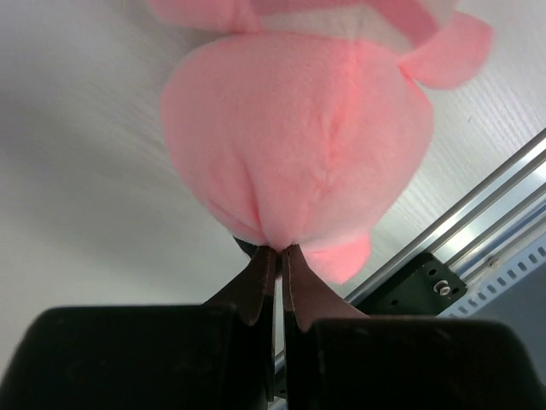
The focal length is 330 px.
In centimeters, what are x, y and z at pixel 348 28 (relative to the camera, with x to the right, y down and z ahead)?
(3.3, -8.2, 15.4)

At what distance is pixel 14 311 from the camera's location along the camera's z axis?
221 mm

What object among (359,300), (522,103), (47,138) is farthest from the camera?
(359,300)

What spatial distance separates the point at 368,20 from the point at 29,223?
21.4 cm

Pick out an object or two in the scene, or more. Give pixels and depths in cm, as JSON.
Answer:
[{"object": "aluminium rail", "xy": [478, 213], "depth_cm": 25.7}, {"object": "big pale-pink striped plush animal", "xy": [293, 128], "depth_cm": 12.8}]

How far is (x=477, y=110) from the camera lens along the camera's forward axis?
0.209 metres

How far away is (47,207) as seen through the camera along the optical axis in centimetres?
18.8

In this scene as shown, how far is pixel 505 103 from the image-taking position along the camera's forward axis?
21.0 cm

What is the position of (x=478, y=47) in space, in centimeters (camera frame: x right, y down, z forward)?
(11.3, -8.9, 18.5)

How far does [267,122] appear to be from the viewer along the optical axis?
0.424 feet

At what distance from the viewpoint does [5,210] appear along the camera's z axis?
184 mm

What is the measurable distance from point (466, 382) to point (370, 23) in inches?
6.54

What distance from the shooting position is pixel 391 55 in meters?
0.166

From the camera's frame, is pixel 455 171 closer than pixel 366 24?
No

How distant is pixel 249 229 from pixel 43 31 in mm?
127

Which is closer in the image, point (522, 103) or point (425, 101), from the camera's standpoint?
point (425, 101)

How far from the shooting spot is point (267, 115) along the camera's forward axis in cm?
13.0

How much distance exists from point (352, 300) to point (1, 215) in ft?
0.817
